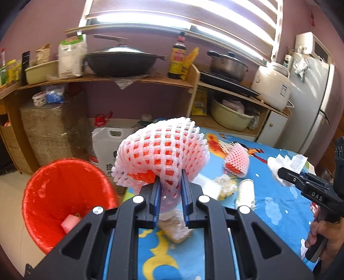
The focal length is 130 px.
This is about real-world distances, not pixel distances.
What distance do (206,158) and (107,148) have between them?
630 mm

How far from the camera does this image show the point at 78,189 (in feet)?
1.08

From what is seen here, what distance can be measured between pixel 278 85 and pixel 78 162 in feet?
3.20

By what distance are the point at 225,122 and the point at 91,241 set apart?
0.72 metres

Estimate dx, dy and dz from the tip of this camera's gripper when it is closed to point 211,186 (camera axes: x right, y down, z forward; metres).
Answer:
(0.082, 0.057, 0.121)

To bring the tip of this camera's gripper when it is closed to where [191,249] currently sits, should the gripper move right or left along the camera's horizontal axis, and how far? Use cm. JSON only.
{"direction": "right", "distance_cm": 3.7}

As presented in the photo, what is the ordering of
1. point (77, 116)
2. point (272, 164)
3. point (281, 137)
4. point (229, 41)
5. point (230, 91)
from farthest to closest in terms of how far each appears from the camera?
1. point (281, 137)
2. point (229, 41)
3. point (77, 116)
4. point (230, 91)
5. point (272, 164)

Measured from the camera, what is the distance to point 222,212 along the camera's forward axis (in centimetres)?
6.3

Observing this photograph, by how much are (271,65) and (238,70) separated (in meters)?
0.33

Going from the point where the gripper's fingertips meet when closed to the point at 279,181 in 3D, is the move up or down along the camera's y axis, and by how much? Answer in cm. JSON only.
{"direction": "down", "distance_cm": 3.3}

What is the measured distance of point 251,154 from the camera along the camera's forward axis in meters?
0.49

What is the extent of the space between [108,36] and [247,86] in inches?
37.03

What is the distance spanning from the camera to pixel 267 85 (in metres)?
0.57

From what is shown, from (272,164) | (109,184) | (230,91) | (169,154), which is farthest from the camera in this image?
(230,91)

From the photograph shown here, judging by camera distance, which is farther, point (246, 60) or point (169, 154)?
point (246, 60)

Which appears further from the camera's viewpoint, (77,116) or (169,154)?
(77,116)

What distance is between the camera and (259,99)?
2.151 ft

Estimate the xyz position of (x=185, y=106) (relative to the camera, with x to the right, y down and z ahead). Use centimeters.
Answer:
(6.5, -16.1, 59.9)

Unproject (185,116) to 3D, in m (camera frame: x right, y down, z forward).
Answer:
(0.064, -0.116, 0.590)

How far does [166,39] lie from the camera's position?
600mm

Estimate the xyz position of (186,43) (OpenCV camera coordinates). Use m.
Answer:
(0.089, -0.576, 0.616)

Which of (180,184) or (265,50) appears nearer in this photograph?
(180,184)

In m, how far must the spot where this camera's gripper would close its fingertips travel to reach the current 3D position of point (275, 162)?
0.20

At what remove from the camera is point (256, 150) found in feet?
1.72

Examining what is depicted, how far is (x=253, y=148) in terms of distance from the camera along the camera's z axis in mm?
532

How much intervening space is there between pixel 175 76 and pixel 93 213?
63.9cm

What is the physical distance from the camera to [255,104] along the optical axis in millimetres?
699
